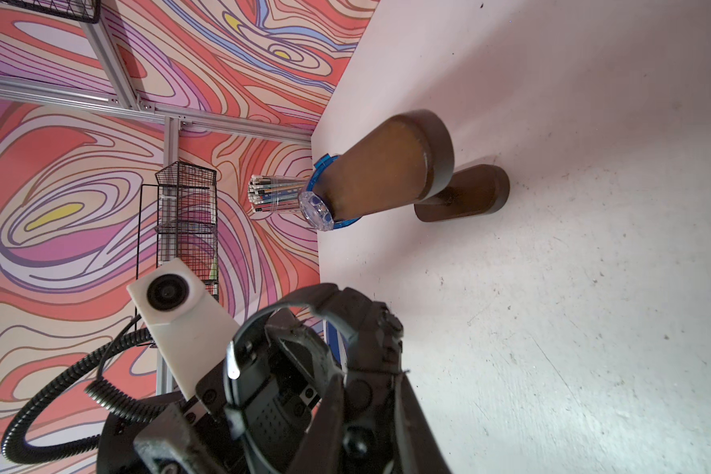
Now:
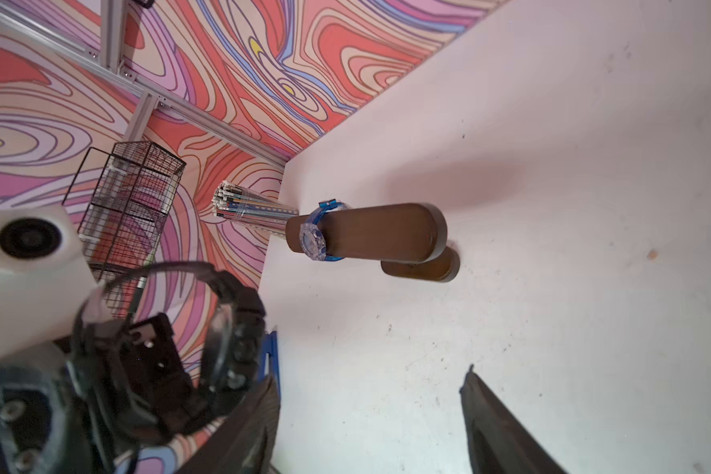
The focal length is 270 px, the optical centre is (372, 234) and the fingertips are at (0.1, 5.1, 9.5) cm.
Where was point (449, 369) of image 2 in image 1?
[520, 318]
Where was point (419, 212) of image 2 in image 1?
[400, 127]
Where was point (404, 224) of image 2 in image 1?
[389, 153]
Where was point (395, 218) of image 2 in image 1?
[378, 150]
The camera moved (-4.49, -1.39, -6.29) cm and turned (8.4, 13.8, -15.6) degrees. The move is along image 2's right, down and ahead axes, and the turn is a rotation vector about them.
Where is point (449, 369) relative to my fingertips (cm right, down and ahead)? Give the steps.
Same point in image 1: (520, 318)
Lens distortion: small
Without the rotation = (520, 318) rotated by (-8.4, -13.8, 15.6) degrees = (420, 382)
Shift in x = 420 - 449 = -29 px
Pixels from centre = 420 - 372 = 48 px
Depth = (focal length * move right - pixels from centre * move ahead) / shift = (270 * (-4.49) - 48 * (-6.29)) / (-29) = (-1212.3 - (-301.92)) / (-29) = -910.38 / (-29) = 31.4 cm
Right of the camera: about 9.0 cm
Down from the camera: about 14.7 cm
Offset = (right, down, depth) - fingertips = (9.0, 14.7, 31.4) - (0.1, 5.1, 9.5) = (8.9, 9.6, 21.9) cm
Between the fingers? no
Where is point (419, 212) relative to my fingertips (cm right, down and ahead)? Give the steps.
Same point in image 1: (400, 127)
Lens distortion: small
Without the rotation = (400, 127) rotated by (-8.4, -13.8, 15.6) degrees = (357, 173)
Shift in x = 357 - 419 = -62 px
Pixels from centre = 357 - 372 = -15 px
Depth = (focal length * move right - pixels from centre * move ahead) / shift = (270 * (-4.49) - (-15) * (-6.29)) / (-62) = (-1212.3 - 94.35) / (-62) = -1306.65 / (-62) = 21.1 cm
Right of the camera = (x - centre x) * depth / focal length = (419 - 372) * 21.1 / 270 = 3.7 cm
Down from the camera = (y - centre y) * depth / focal length = (212 - 234) * 21.1 / 270 = -1.7 cm
Offset = (right, down, depth) - fingertips = (3.7, -1.7, 21.1) - (0.1, 5.1, 9.5) = (3.6, -6.8, 11.6) cm
Between the fingers? no
